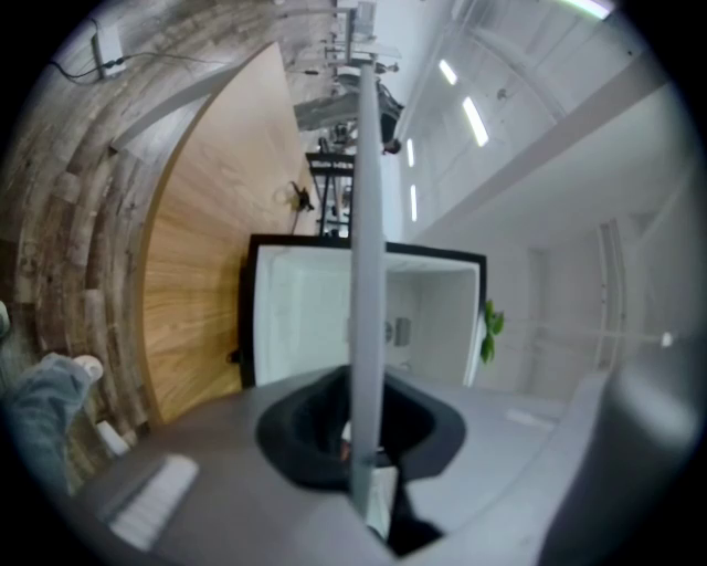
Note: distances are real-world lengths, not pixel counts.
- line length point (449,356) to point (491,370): 3.03 metres
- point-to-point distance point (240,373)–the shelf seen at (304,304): 0.24 metres
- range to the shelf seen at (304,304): 0.46 metres
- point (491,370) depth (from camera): 2.12 metres
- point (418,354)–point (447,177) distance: 3.75 metres
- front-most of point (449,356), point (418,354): Point (449,356)
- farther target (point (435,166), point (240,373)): Point (435,166)
